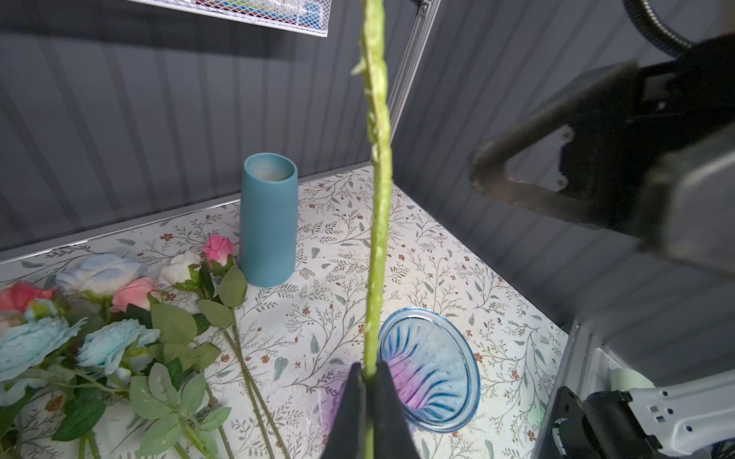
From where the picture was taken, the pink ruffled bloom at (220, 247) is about 44 cm away.
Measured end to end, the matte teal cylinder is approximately 22 cm.
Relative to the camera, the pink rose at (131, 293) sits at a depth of 36 cm.
